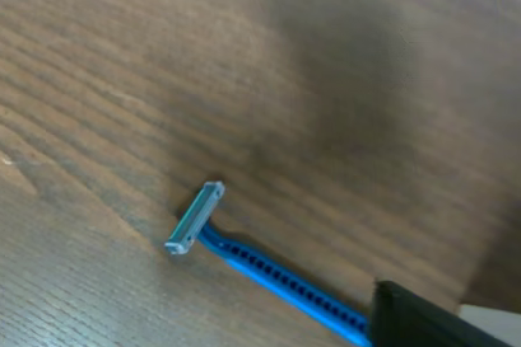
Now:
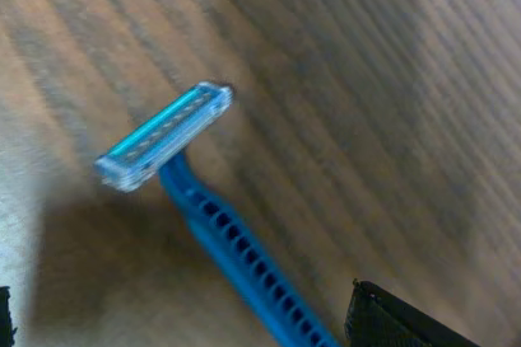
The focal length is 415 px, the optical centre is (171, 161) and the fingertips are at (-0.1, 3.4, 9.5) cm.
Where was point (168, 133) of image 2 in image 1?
[195, 217]
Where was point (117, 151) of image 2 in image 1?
[172, 236]
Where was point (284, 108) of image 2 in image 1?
[258, 178]
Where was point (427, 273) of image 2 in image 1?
[400, 247]
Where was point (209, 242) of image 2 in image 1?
[242, 268]
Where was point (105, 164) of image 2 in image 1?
[169, 245]
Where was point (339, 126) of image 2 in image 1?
[295, 176]
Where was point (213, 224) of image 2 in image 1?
[239, 258]
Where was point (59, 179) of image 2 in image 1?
[150, 262]
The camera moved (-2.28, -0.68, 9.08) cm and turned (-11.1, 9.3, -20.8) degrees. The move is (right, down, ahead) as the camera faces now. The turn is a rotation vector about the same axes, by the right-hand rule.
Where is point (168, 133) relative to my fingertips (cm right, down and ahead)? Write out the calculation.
Same point in image 1: (195, 217)
Lens distortion: small
Without the rotation = (195, 217) rotated by (11.1, -9.3, 20.8) degrees = (122, 131)
Disparity in x = 122 − 168 = -46 px
Pixels from centre = 122 − 171 = -49 px
Depth = (focal length × move right − pixels from centre × move ahead) ÷ disparity = (415 × (-2.28) − (-49) × 9.08) ÷ (-46) = (-946.2 − (-444.92)) ÷ (-46) = -501.28 ÷ (-46) = 10.9 cm
Right of the camera = (x − centre x) × depth ÷ focal length = (168 − 171) × 10.9 ÷ 415 = -0.1 cm
Down from the camera = (y − centre y) × depth ÷ focal length = (133 − 161) × 10.9 ÷ 415 = -0.7 cm
From the fingertips = (right, down, depth) − fingertips = (-0.1, -0.7, 10.9) − (-0.1, 3.4, 9.5) = (0.0, -4.1, 1.4) cm
Between the fingers? no
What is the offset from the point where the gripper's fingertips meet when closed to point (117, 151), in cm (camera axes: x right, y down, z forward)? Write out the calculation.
Same point in image 1: (172, 236)
Lens distortion: small
Without the rotation = (172, 236) rotated by (11.1, -9.3, 20.8) degrees = (93, 140)
Disparity in x = 93 − 117 = -24 px
Pixels from centre = 93 − 171 = -78 px
Depth = (focal length × move right − pixels from centre × move ahead) ÷ disparity = (415 × (-2.28) − (-78) × 9.08) ÷ (-24) = (-946.2 − (-708.24)) ÷ (-24) = -237.96 ÷ (-24) = 9.9 cm
Right of the camera = (x − centre x) × depth ÷ focal length = (117 − 171) × 9.9 ÷ 415 = -1.3 cm
Down from the camera = (y − centre y) × depth ÷ focal length = (151 − 161) × 9.9 ÷ 415 = -0.2 cm
From the fingertips = (right, down, depth) − fingertips = (-1.3, -0.2, 9.9) − (-0.1, 3.4, 9.5) = (-1.2, -3.6, 0.4) cm
Between the fingers? no
